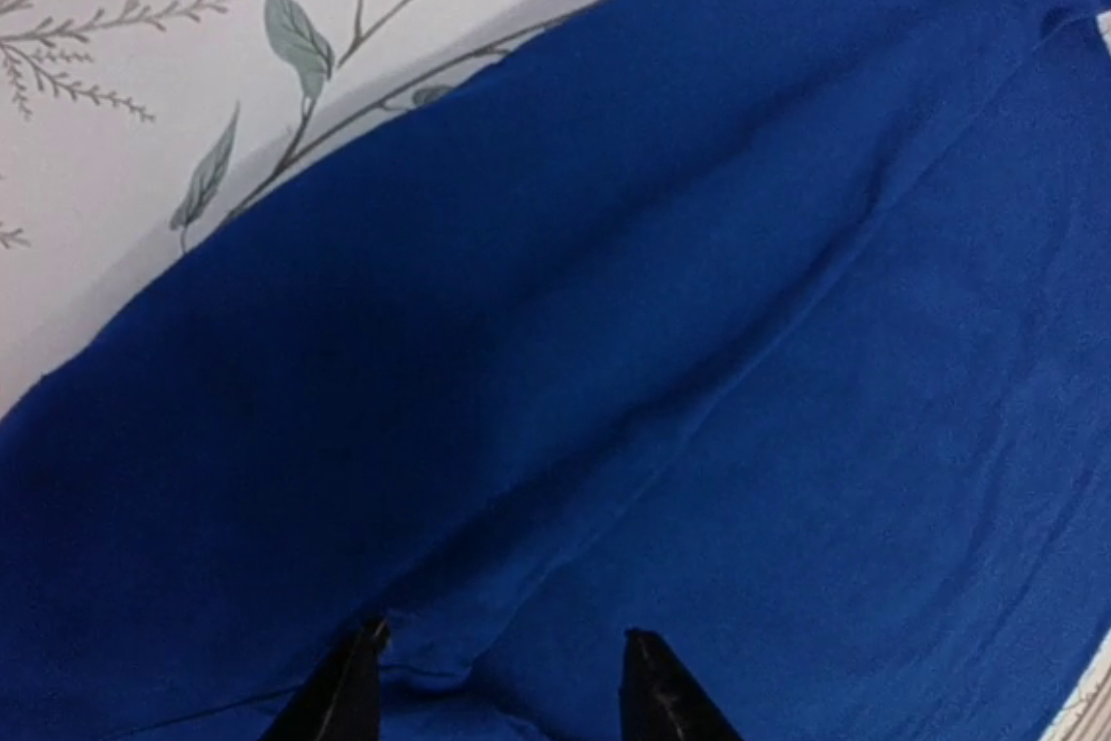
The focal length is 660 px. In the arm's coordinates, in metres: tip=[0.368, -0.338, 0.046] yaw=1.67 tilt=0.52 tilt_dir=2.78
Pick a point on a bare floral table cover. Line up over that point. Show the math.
Bare floral table cover: pixel (124, 51)
Spot straight below the gripper: (456, 581)
Error right in the picture ≈ -0.073 m
Error up in the picture ≈ 0.113 m
Picture right, in the arm's axes = (cos(yaw), sin(yaw)) = (cos(1.67), sin(1.67)) = (-0.099, 0.995)
Picture up, in the arm's axes = (-sin(yaw), cos(yaw)) = (-0.995, -0.099)
Move = error right · picture right + error up · picture up = -0.073 · (-0.099, 0.995) + 0.113 · (-0.995, -0.099) = (-0.105, -0.084) m
New position = tip + move = (0.368, -0.338) + (-0.105, -0.084) = (0.263, -0.422) m
Distance to move = √((-0.105)² + (-0.084)²) = 0.134 m
Lined up already (within 0.02 m)? 0.134 ≥ 0.02, so no
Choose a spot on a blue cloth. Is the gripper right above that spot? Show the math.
Blue cloth: pixel (705, 331)
Spot straight below the gripper: (456, 581)
Error right in the picture ≈ 0.059 m
Error up in the picture ≈ 0.051 m
Picture right, in the arm's axes = (cos(yaw), sin(yaw)) = (cos(1.67), sin(1.67)) = (-0.099, 0.995)
Picture up, in the arm's axes = (-sin(yaw), cos(yaw)) = (-0.995, -0.099)
Move = error right · picture right + error up · picture up = 0.059 · (-0.099, 0.995) + 0.051 · (-0.995, -0.099) = (-0.057, 0.054) m
New position = tip + move = (0.368, -0.338) + (-0.057, 0.054) = (0.311, -0.284) m
Distance to move = √((-0.057)² + 0.054²) = 0.079 m
Lined up (within 0.02 m)? 0.079 ≥ 0.02, so no
